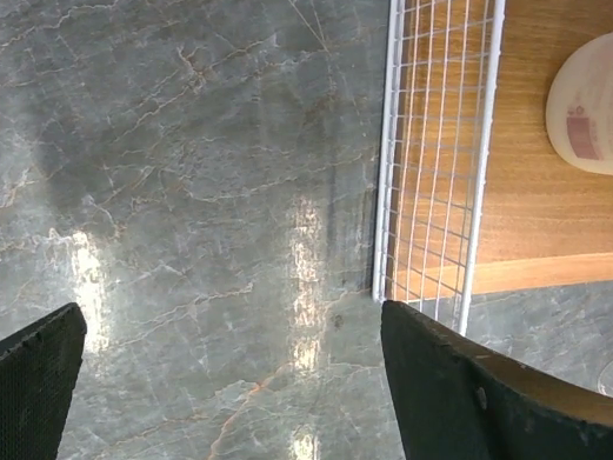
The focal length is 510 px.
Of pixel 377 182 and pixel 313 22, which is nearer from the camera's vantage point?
pixel 313 22

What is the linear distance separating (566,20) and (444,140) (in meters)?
0.094

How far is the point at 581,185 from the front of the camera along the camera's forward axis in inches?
13.42

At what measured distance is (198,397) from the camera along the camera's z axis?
11.67 inches

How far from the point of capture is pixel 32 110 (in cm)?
23.0

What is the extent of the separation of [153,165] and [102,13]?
75 mm

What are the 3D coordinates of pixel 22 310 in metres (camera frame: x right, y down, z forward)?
(-0.149, 0.042, 0.249)

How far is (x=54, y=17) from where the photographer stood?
22.4cm

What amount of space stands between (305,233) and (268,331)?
63 mm

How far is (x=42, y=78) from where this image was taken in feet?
0.749

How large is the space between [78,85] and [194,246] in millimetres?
101

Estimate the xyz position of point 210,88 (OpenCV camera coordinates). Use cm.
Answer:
(-5.0, -7.2, 25.7)

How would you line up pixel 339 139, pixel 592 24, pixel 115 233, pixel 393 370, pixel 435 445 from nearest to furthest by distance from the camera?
pixel 435 445
pixel 393 370
pixel 115 233
pixel 339 139
pixel 592 24

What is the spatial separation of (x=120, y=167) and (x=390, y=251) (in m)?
0.165

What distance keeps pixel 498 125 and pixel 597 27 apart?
78mm

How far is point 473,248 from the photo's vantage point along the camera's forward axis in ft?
0.792

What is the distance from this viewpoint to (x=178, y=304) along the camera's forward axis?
278 mm

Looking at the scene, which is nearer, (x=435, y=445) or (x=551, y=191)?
(x=435, y=445)

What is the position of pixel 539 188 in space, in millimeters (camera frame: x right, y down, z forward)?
(140, -25, 330)

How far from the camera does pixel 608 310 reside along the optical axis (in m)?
0.392

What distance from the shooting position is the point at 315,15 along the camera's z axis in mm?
267

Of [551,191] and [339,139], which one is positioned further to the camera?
[551,191]

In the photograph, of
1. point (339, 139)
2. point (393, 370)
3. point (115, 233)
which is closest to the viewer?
point (393, 370)
